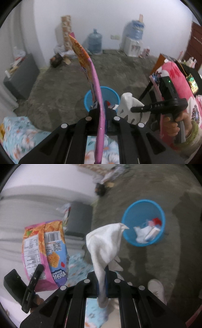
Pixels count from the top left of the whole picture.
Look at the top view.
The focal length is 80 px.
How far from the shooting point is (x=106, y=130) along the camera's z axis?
0.065m

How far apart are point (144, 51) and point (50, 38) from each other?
1.930m

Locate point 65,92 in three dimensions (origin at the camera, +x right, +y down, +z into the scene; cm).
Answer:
(-40.5, 8.6, 82.9)

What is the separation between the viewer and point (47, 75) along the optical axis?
99.6 cm

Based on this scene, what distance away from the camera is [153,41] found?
4.339ft

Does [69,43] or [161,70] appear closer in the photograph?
[161,70]

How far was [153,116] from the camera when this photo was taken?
0.675m

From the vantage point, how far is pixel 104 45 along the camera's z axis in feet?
4.889

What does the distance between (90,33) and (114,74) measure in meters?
0.928

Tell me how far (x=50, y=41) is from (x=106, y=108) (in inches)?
62.07

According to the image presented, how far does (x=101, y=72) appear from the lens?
3.547 feet

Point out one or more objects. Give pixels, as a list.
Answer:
- snack bag [82,55]

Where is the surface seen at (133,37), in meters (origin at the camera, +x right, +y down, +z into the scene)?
(0.600, -0.882, 1.163)

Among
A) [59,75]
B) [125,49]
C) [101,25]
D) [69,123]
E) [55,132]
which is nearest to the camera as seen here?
[55,132]

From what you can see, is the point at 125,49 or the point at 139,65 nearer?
the point at 139,65

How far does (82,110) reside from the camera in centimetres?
71.1

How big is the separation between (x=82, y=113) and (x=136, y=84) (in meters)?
0.762

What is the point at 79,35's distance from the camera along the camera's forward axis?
4.061 feet
